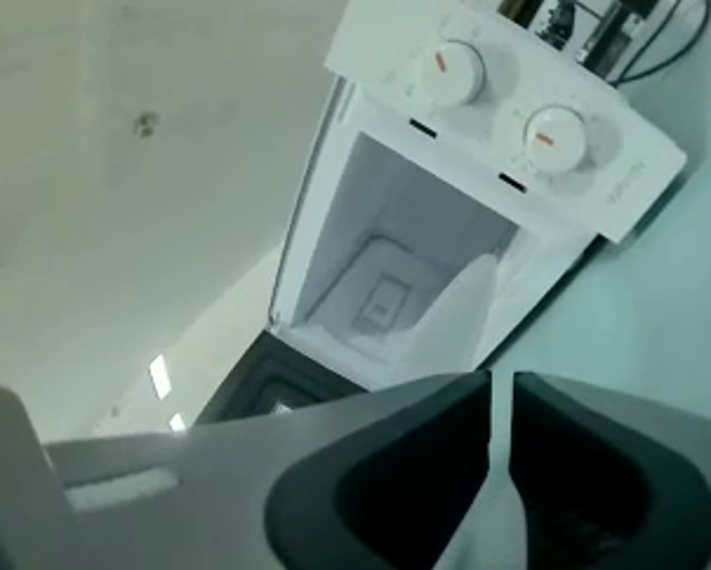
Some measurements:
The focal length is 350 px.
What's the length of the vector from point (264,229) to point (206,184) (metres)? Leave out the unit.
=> 0.67
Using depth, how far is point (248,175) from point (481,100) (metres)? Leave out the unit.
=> 3.70
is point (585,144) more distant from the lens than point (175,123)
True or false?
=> false
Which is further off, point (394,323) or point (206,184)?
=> point (206,184)
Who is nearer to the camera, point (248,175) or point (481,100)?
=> point (481,100)
